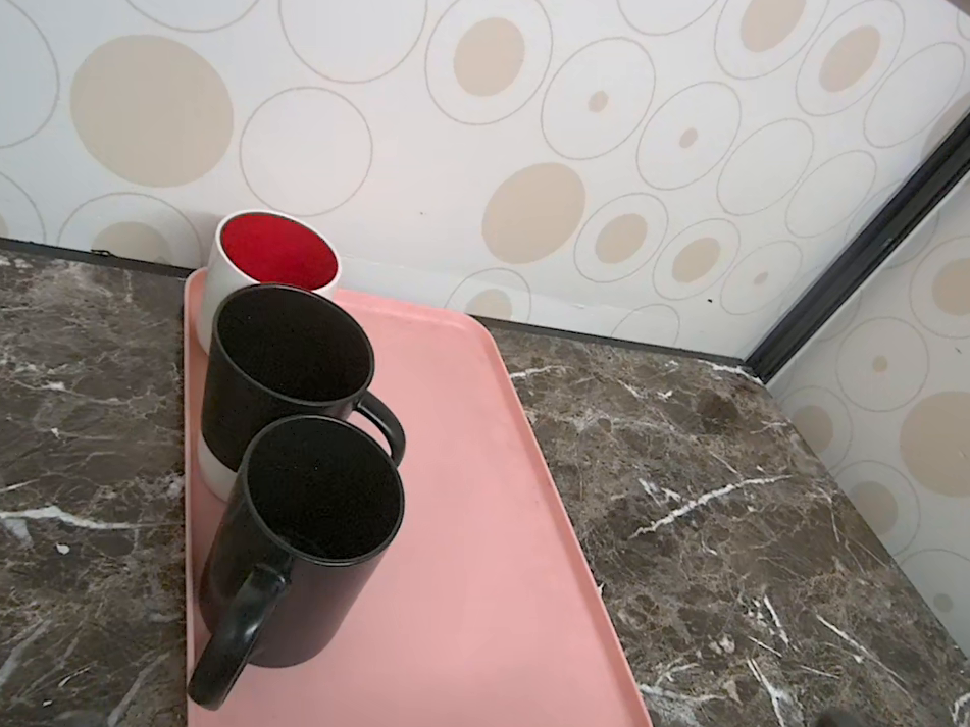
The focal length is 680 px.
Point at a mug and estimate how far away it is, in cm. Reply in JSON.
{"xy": [311, 524], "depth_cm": 38.0}
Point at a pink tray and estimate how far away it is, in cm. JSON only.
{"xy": [467, 711], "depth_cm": 38.3}
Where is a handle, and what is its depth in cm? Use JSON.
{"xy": [236, 630], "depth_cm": 28.2}
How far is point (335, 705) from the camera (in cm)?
35.3
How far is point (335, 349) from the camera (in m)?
0.40
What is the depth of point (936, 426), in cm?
74.3
